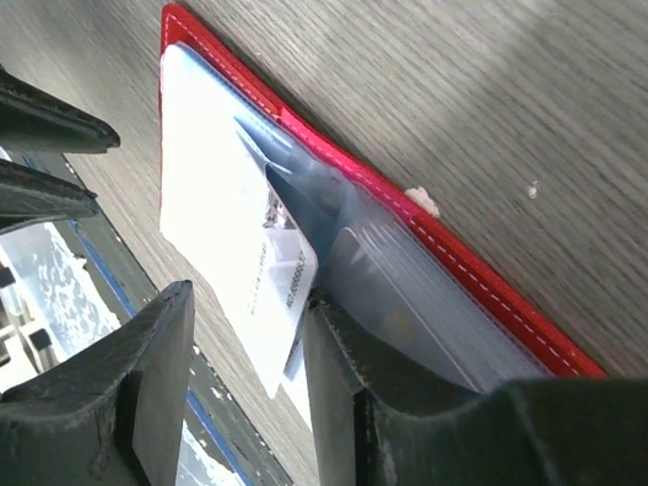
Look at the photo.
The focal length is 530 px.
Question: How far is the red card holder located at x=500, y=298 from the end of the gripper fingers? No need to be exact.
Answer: Around 0.07 m

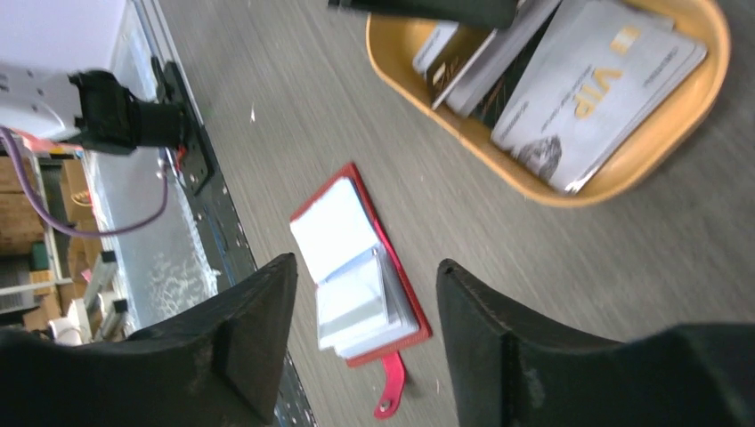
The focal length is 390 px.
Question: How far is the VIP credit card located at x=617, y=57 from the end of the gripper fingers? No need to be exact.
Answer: Around 0.16 m

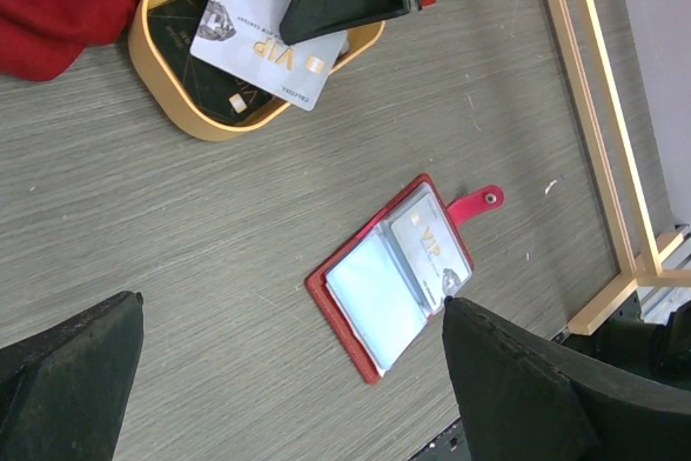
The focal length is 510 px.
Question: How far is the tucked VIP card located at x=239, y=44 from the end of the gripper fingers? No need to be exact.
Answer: Around 0.22 m

